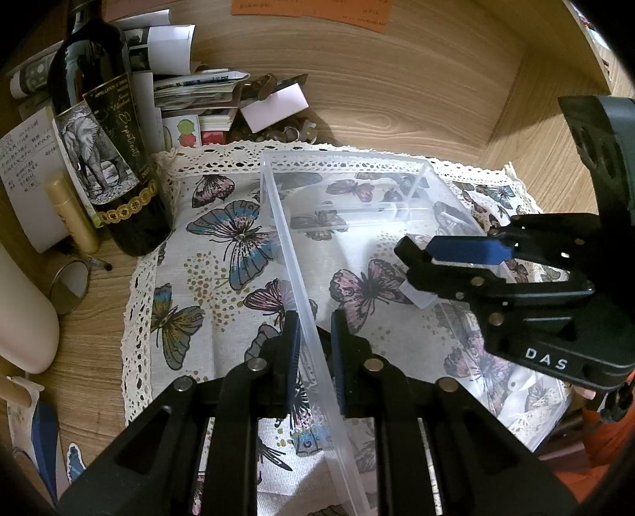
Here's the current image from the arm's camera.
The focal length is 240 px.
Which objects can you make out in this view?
I can see a clear plastic container, a patterned cloth with a lace edge, a dark bottle, papers, a gold-coloured tube and black grippers.
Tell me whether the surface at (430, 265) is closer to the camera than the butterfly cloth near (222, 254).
yes
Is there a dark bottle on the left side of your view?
Yes, there is.
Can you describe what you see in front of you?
A clear plastic container sits on a lace-edged cloth on a wooden surface, with black gripper jaws in the foreground and another black gripper, marked DAS, on the right holding something blue at the container. A dark bottle, papers and other small items are gathered on the left and along the back.
